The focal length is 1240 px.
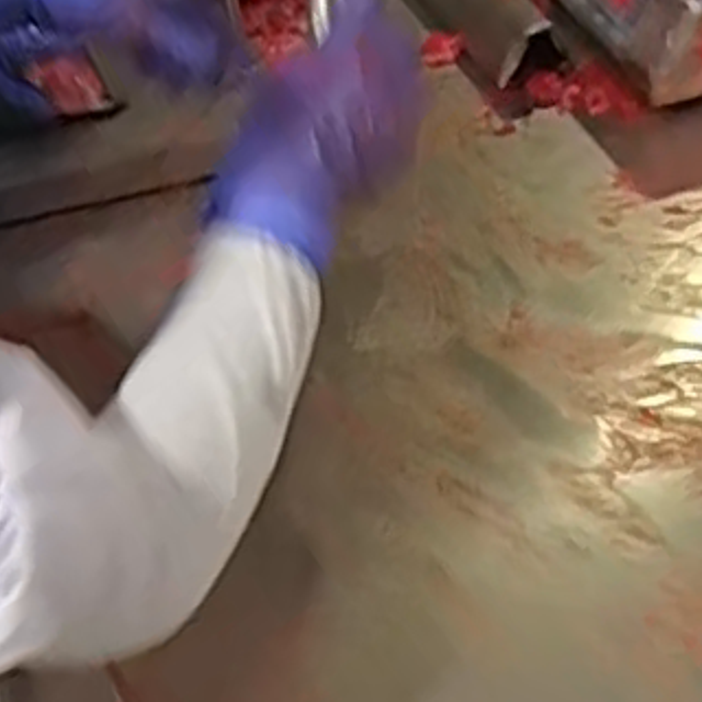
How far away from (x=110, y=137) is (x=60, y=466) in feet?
1.878

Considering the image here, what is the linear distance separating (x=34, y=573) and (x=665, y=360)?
19.45 inches

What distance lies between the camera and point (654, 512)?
707 mm

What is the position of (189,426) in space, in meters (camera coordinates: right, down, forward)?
(-0.065, 0.031, 0.505)

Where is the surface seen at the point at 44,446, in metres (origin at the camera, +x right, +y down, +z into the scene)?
(-0.105, 0.034, 0.435)

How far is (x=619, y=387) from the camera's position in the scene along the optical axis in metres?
0.779

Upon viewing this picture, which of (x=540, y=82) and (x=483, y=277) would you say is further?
(x=540, y=82)

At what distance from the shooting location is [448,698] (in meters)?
0.638

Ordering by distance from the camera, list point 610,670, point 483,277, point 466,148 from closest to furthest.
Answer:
point 610,670 → point 483,277 → point 466,148

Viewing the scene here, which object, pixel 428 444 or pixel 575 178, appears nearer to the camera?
pixel 428 444

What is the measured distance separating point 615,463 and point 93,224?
0.408 metres

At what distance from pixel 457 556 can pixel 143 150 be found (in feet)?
1.334

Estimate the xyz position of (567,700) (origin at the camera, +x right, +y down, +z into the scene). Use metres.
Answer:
(0.113, 0.184, 0.629)

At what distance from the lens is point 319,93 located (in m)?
0.614

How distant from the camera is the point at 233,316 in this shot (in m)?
0.525

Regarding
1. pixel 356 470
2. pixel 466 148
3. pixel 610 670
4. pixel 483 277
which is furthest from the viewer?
pixel 466 148

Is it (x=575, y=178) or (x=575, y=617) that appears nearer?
(x=575, y=617)

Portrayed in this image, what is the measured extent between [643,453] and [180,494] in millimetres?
350

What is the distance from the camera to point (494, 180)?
93.1 cm

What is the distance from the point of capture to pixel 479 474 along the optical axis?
0.743m

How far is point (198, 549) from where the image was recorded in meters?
0.519

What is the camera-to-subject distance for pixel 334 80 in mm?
619

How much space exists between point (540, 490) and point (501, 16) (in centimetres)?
43.0
